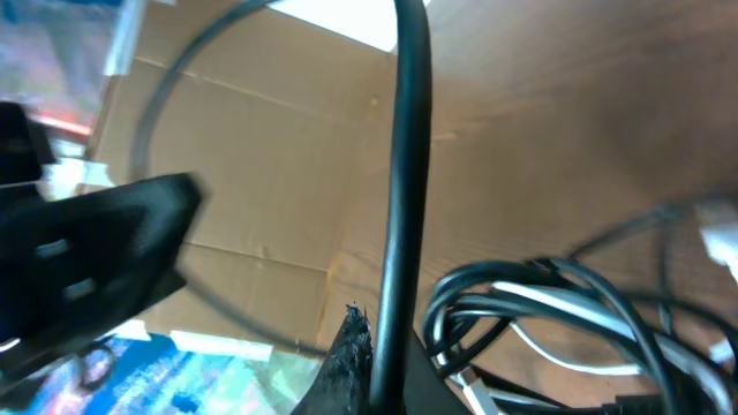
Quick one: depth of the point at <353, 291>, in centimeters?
74.0 centimeters.
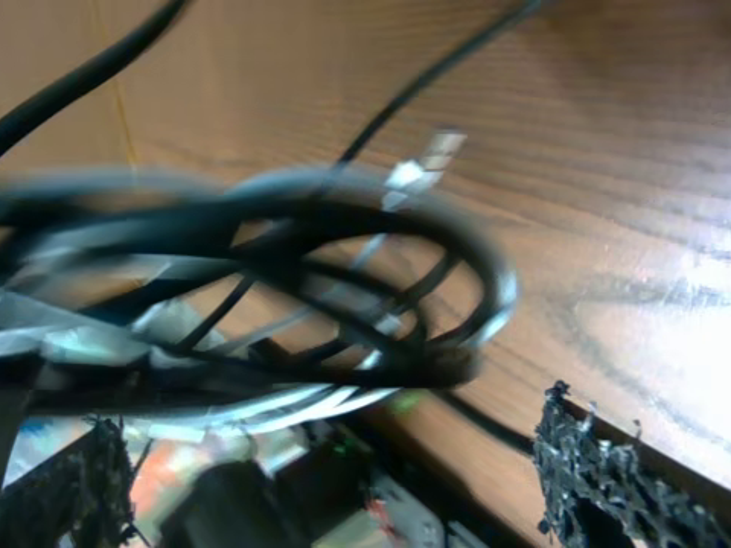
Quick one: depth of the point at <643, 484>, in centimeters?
6.4 centimeters.
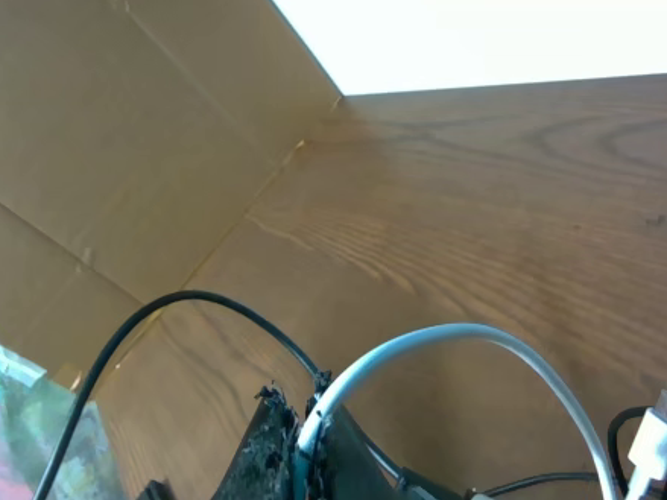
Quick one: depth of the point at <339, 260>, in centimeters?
71.0 centimeters.
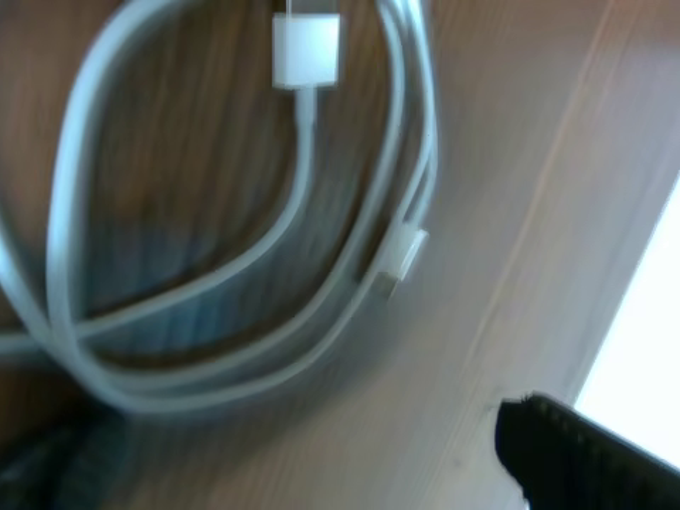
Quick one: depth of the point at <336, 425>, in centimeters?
17.4 centimeters.
